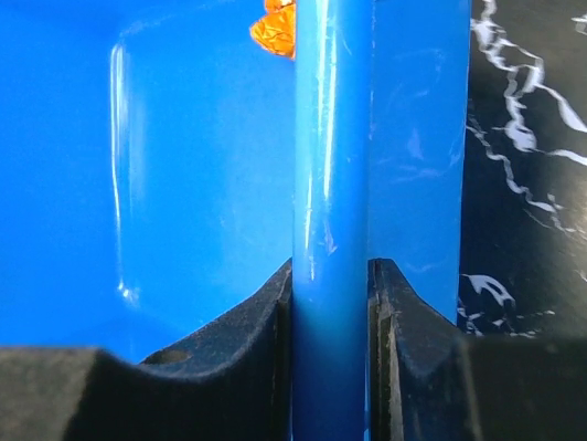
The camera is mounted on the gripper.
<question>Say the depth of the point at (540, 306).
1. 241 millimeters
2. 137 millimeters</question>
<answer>1</answer>
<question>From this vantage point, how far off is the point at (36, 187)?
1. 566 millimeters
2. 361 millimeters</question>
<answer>2</answer>
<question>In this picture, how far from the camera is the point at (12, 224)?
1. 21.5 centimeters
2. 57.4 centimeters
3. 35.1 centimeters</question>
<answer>3</answer>
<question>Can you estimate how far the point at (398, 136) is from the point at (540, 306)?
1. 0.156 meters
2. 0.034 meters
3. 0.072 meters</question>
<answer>1</answer>
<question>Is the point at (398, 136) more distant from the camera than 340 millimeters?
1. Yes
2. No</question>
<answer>2</answer>
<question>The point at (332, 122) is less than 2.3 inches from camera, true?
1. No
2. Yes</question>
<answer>1</answer>
